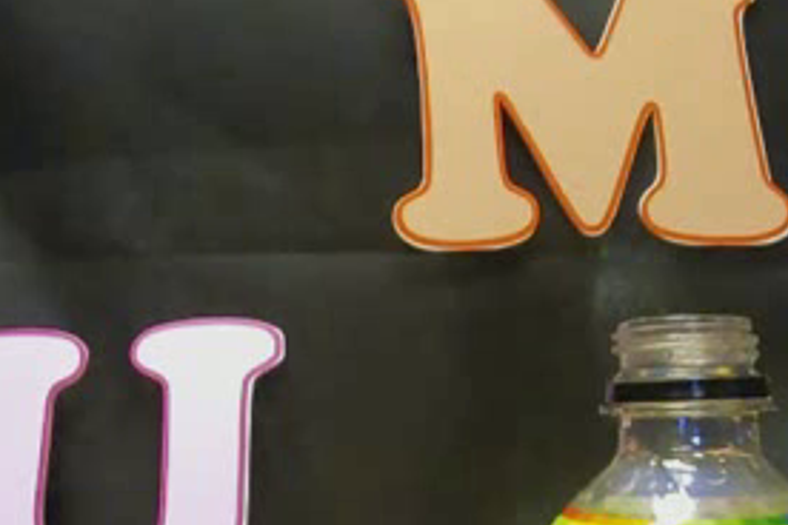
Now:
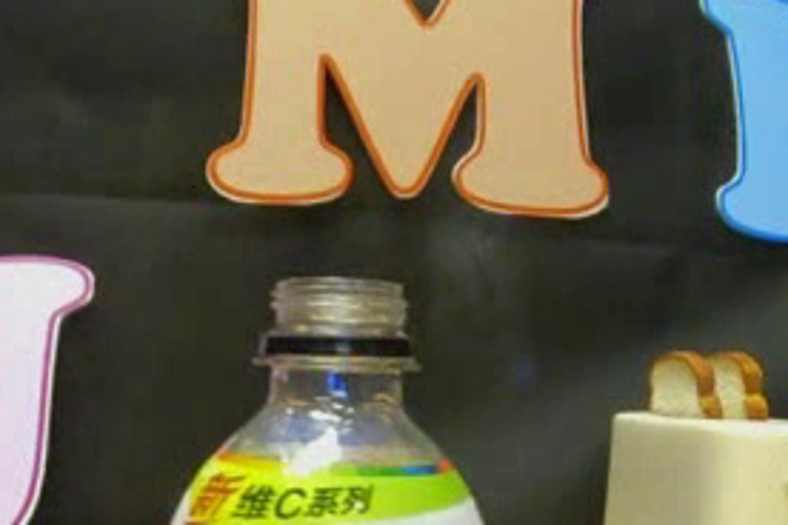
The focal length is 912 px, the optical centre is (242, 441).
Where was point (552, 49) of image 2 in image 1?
[720, 72]
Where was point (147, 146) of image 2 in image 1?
[326, 198]
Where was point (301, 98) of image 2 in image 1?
[479, 139]
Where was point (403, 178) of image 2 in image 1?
[591, 215]
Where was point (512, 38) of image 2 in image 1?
[679, 63]
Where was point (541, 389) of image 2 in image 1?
hidden
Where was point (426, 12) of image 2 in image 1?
[592, 43]
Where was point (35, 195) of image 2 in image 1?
[216, 255]
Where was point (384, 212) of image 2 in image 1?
[571, 252]
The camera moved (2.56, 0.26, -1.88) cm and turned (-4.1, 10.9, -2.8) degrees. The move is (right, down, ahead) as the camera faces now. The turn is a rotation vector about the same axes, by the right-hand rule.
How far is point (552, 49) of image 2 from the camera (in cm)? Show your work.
Match in image 1: (720, 72)
Lens distortion: too large to triangulate
Estimated depth ≈ 72.4 cm
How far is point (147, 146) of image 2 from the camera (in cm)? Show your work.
Match in image 1: (326, 198)
Lens distortion: too large to triangulate
Estimated depth ≈ 69.2 cm
